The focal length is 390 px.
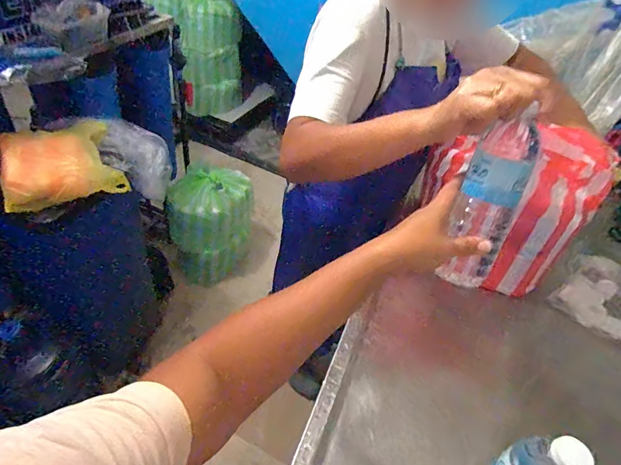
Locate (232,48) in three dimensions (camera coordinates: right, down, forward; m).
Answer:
(-0.443, -1.033, 2.158)

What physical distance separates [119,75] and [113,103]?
0.277 feet

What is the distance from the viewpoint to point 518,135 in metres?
0.400

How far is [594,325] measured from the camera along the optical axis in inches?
29.66

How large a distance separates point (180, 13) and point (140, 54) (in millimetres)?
1084

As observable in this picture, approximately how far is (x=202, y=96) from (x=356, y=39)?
1.819 metres

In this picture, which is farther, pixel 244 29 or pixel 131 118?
pixel 244 29

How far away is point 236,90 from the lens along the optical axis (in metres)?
2.376

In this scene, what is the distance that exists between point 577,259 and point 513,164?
60.4cm

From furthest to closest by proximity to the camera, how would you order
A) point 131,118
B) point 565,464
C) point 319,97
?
point 131,118 → point 319,97 → point 565,464

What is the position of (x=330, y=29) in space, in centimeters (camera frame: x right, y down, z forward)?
(3.1, -33.2, 63.5)

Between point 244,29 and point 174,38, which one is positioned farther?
point 244,29

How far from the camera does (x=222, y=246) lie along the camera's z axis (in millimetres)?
1618

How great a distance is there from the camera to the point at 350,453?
0.535 metres

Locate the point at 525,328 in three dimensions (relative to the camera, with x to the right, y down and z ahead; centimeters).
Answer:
(41.4, 18.4, 79.2)

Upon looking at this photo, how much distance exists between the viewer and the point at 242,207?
1626 mm

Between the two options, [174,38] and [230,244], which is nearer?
[174,38]

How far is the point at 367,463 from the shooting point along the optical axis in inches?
20.88

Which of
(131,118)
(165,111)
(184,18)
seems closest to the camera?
(131,118)

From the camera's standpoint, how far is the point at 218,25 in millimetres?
2009

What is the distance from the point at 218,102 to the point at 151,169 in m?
1.421

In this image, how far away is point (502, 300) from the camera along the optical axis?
776 mm

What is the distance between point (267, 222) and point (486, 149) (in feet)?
4.992
